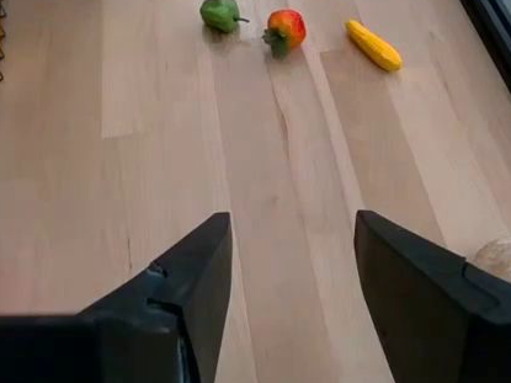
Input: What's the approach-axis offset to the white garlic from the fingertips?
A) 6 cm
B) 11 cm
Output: B) 11 cm
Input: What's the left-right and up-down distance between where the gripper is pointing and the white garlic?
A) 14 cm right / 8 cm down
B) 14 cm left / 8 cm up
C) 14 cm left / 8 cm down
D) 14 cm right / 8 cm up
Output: A) 14 cm right / 8 cm down
